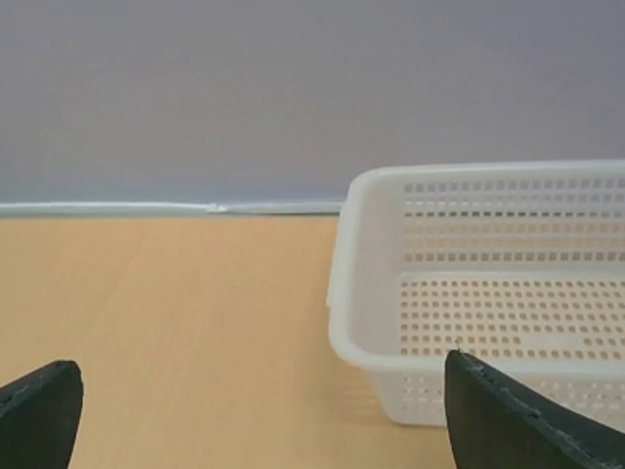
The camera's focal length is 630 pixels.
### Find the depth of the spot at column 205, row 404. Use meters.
About 0.501 metres

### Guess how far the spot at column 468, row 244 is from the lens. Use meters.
About 0.607 metres

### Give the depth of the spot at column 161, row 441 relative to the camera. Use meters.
About 0.472 metres

